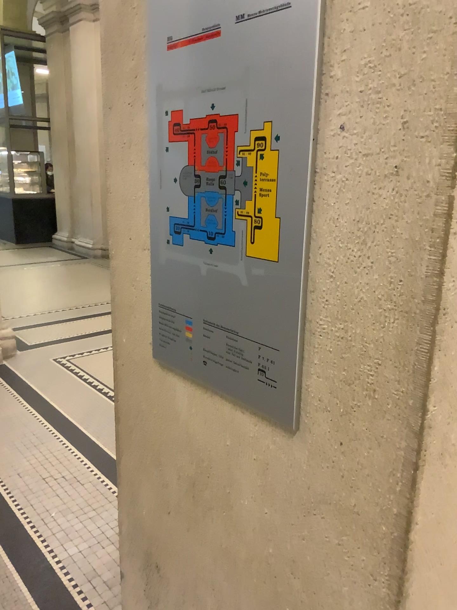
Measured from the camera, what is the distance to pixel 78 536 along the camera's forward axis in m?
2.23

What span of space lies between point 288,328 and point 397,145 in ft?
1.04

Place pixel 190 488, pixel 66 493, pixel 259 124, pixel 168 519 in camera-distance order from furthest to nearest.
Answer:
pixel 66 493 → pixel 168 519 → pixel 190 488 → pixel 259 124

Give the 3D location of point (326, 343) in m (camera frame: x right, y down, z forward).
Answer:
(0.15, 0.07, 0.76)

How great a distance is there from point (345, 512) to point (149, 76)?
2.79 feet

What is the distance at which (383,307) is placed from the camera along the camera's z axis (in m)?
0.68

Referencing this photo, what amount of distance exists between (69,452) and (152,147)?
7.70 feet

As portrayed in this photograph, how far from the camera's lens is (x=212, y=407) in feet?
3.31

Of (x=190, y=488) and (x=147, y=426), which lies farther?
(x=147, y=426)

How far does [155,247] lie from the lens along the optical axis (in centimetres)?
106

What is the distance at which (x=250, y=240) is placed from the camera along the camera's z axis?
33.0 inches

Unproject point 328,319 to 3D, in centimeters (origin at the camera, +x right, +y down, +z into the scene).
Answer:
(15, 3, 75)

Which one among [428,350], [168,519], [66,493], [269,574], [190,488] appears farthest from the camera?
[66,493]

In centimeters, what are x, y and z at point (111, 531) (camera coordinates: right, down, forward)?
(-51, 103, 225)

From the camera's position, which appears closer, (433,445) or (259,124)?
(433,445)

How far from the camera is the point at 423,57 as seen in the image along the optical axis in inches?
23.1

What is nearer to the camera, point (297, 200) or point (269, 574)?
point (297, 200)

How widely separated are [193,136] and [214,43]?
154 mm

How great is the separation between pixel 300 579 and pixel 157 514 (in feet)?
1.56

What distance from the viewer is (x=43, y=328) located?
489cm

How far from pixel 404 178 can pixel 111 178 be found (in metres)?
0.75

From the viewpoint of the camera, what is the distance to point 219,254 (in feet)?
2.96

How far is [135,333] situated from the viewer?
3.95 feet
